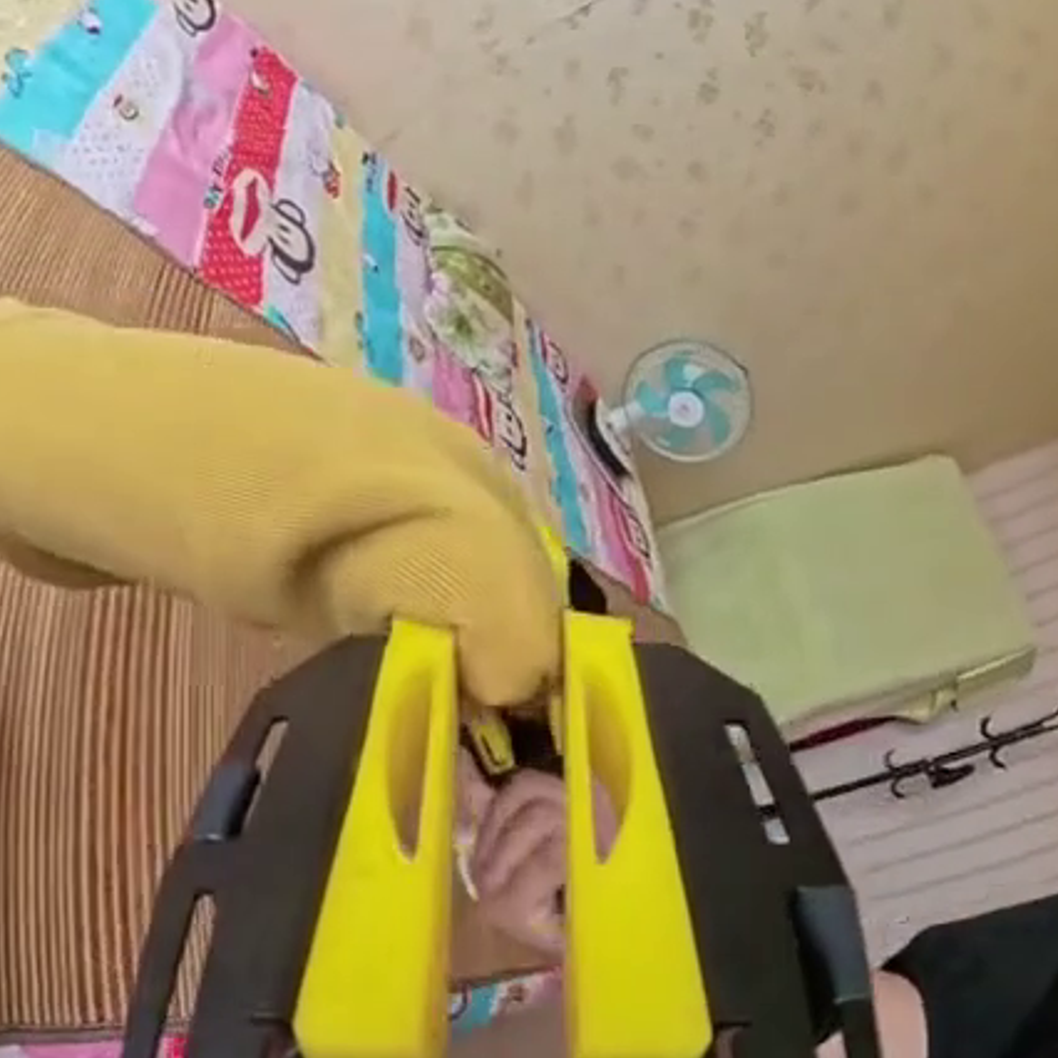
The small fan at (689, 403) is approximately 39cm in width.
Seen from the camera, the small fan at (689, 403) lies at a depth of 198cm.
